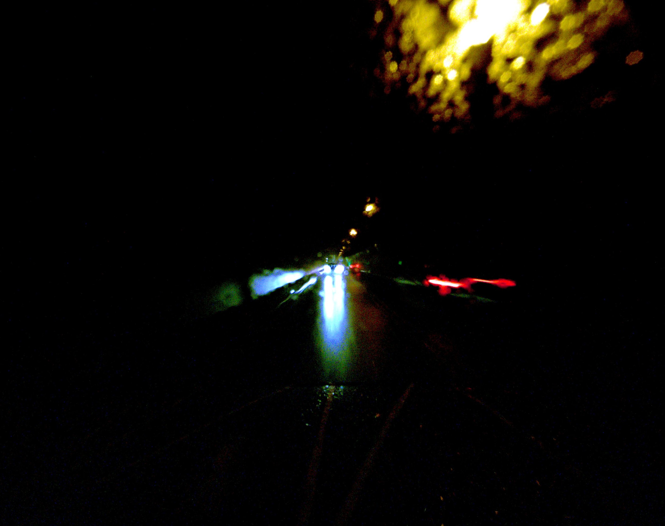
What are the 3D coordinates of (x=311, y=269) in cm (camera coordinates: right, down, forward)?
(-326, 61, 3433)

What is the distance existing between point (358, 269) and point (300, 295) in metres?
25.1

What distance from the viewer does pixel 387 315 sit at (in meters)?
7.36

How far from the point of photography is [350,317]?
7.30 metres

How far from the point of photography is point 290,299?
35.7 feet

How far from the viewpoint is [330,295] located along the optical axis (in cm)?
1236

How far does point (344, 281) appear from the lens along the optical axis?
839 inches

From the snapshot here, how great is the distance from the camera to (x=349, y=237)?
30.4m

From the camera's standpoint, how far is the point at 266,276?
12.1 meters

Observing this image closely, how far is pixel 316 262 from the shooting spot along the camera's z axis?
44740mm

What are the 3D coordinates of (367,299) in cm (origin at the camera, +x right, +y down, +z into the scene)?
(154, 157, 1067)

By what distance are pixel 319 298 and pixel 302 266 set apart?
14407 mm

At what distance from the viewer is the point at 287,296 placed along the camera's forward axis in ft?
36.9

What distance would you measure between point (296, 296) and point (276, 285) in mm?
1685

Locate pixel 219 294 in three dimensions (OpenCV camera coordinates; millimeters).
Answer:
(-3399, 851, 6928)

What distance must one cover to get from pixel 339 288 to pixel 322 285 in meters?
2.41
